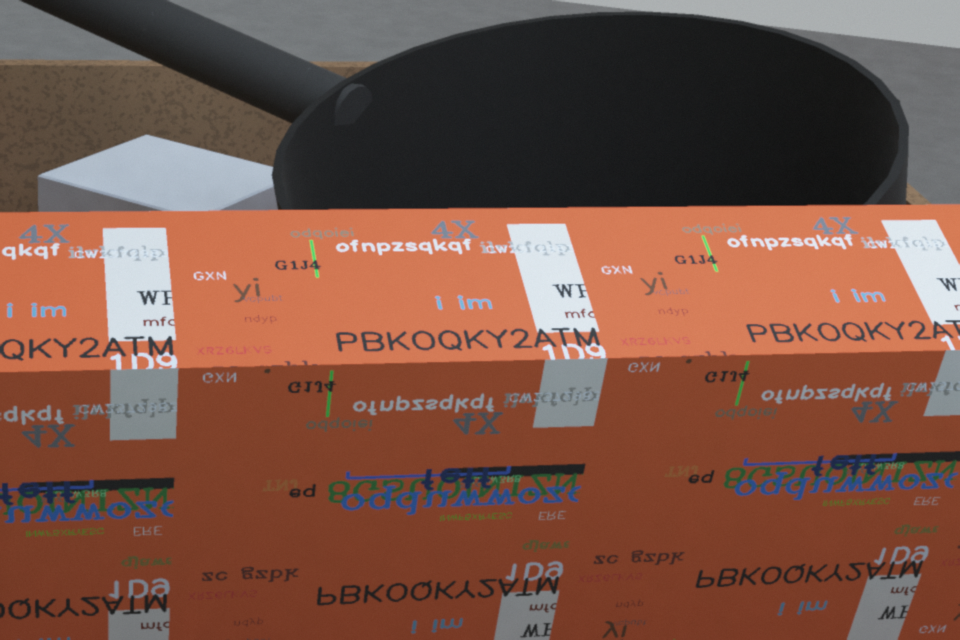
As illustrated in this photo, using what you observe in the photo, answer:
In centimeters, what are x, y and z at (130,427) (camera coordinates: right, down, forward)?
(-7.9, 2.4, 48.3)

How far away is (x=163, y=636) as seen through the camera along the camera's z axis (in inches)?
20.90

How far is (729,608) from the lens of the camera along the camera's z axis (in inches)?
22.08

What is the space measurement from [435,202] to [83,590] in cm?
28.8

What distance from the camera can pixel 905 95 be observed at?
4.751 m

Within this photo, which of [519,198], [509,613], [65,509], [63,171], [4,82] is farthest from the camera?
[4,82]

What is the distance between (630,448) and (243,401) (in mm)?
96

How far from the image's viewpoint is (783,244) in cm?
53.6

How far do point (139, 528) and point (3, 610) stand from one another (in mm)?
42

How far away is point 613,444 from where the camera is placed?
51.3 centimetres

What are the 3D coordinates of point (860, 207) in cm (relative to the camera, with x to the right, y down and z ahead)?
(9.9, -2.9, 55.2)

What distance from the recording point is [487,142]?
77.1 cm

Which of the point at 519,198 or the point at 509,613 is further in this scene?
the point at 519,198

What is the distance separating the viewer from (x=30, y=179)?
0.950 m

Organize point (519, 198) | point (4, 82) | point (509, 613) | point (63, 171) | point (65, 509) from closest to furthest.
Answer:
point (65, 509) < point (509, 613) < point (519, 198) < point (63, 171) < point (4, 82)

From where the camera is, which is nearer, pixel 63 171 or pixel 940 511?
pixel 940 511

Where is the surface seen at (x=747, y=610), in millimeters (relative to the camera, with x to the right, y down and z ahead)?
(71, 77, 563)

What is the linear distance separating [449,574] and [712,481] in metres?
0.070

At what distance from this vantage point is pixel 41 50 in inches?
183.28

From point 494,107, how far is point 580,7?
4599 millimetres

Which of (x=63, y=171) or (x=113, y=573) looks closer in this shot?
(x=113, y=573)

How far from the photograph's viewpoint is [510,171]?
0.779 m

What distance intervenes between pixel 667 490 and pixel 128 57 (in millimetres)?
4245
